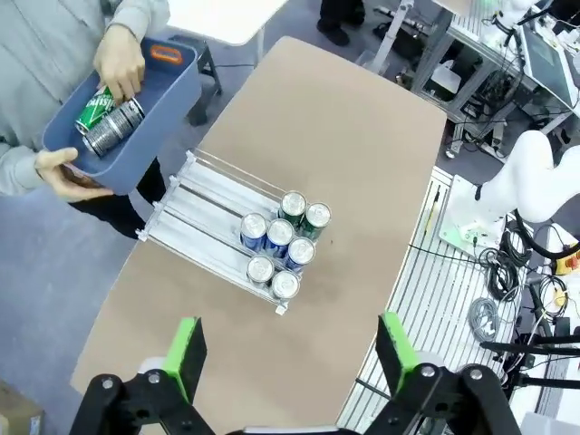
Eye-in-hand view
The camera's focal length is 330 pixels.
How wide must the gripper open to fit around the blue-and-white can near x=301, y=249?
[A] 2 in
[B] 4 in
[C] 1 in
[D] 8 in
[A]
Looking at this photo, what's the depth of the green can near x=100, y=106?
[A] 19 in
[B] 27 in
[A]
